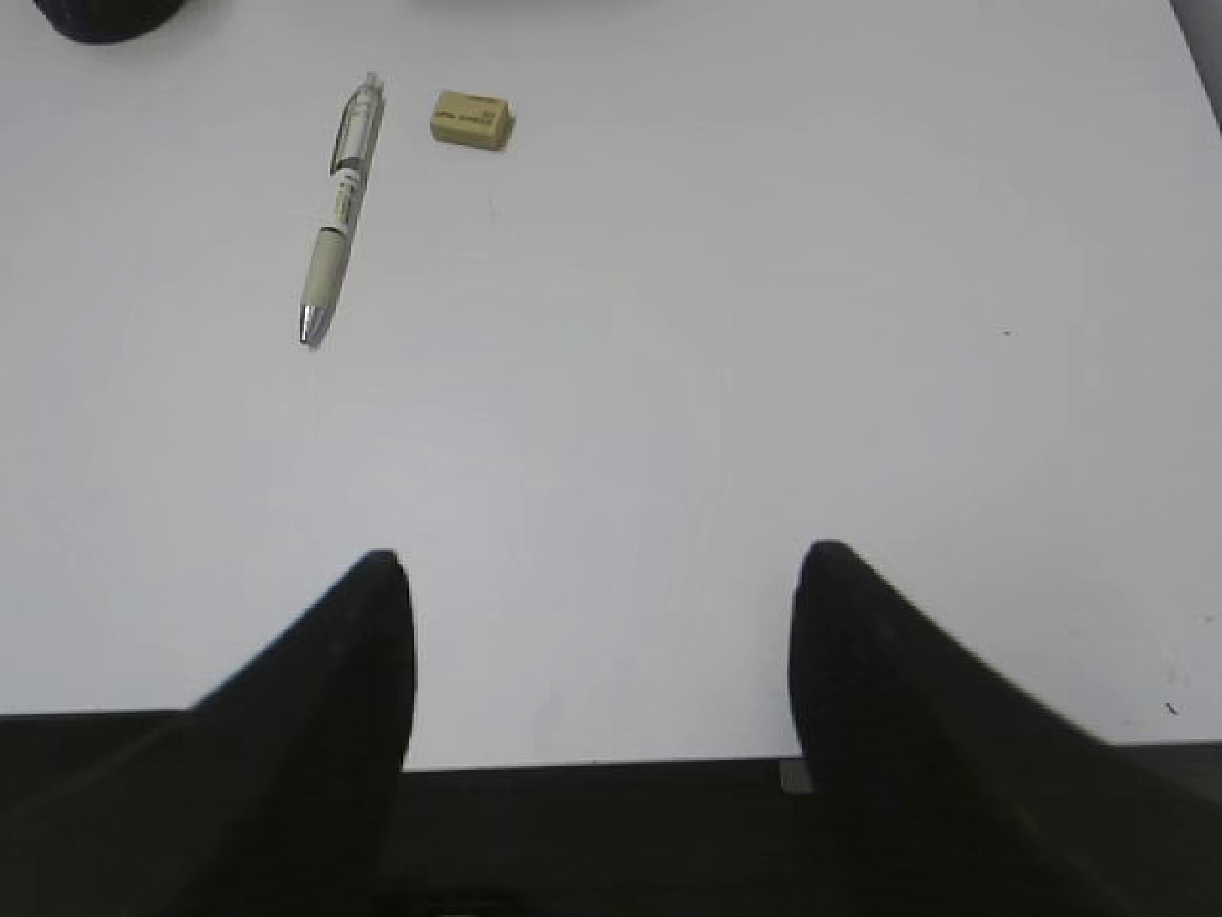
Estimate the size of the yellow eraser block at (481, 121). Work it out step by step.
Physical size ≈ 3.4 cm
Endpoints: (435, 114), (510, 126)
Size in the image = √((510 − 435)² + (126 − 114)²) = 76 px
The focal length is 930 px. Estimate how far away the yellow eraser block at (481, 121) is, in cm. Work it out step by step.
Depth = focal length × physical size ÷ size in the image = 930 × 3.4 ÷ 76 = 41.6 cm
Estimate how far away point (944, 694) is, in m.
0.083
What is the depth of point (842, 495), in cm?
34.6
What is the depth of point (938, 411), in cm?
35.7
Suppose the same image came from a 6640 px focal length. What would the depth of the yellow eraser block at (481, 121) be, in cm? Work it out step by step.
Depth = focal length × physical size ÷ size in the image = 6640 × 3.4 ÷ 76 = 297.1 cm
